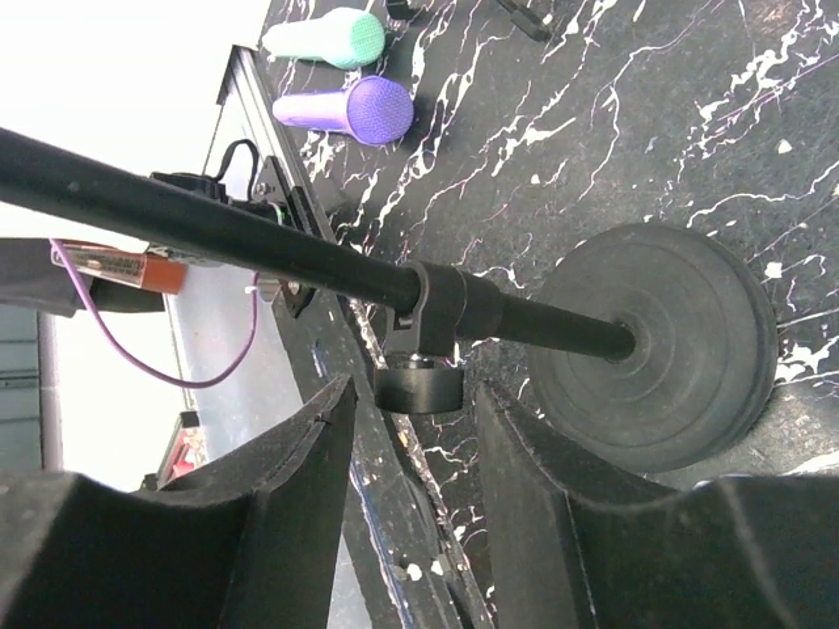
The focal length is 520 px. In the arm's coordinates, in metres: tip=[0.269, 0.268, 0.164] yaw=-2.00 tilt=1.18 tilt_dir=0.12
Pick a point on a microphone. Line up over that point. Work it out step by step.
Microphone: pixel (345, 38)
Spot straight below the gripper: (415, 388)
Offset right in the picture ≈ -0.221 m
Offset up in the picture ≈ 0.247 m
Picture right, in the arm's axes = (cos(yaw), sin(yaw)) = (cos(-2.00), sin(-2.00)) = (-0.416, -0.909)
Picture up, in the arm's axes = (-sin(yaw), cos(yaw)) = (0.909, -0.416)
Move = offset right × picture right + offset up × picture up = -0.221 × (-0.416, -0.909) + 0.247 × (0.909, -0.416) = (0.316, 0.098) m
Goal = tip + move = (0.269, 0.268) + (0.316, 0.098) = (0.585, 0.366) m
Length of the move = √(0.316² + 0.098²) = 0.331 m
Lined up before moving (within 0.02 m)? 0.331 ≥ 0.02, so no
